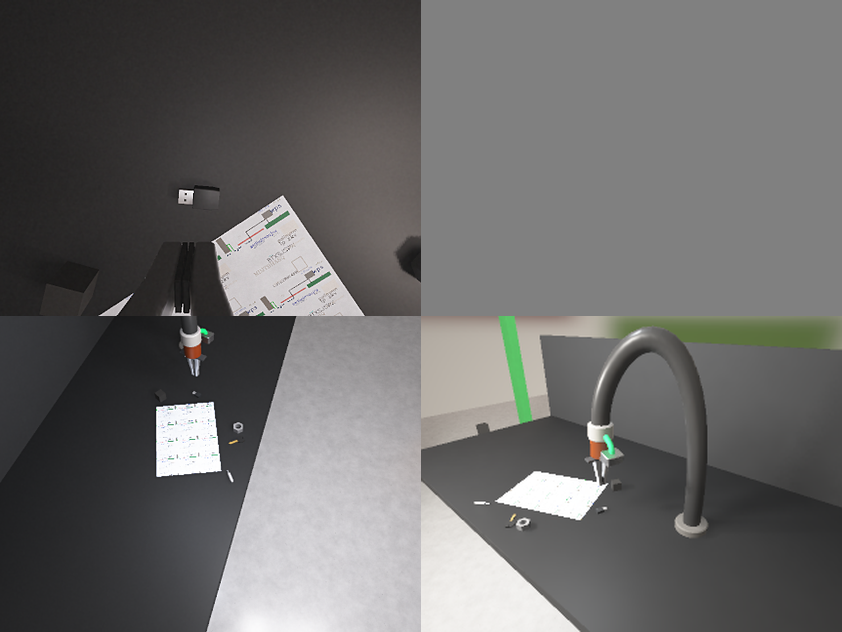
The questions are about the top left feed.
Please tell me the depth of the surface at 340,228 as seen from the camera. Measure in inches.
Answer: Looks like 8.5 in.
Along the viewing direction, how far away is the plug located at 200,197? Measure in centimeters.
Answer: It's roughly 19.7 cm from the lens.
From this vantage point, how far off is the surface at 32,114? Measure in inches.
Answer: The camera is 7.6 in from the surface at 32,114.
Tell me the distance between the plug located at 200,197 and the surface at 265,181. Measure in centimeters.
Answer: About 5.7 cm, straight-line.
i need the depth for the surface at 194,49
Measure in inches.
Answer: About 7.3 in.
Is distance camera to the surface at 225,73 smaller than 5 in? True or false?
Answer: false
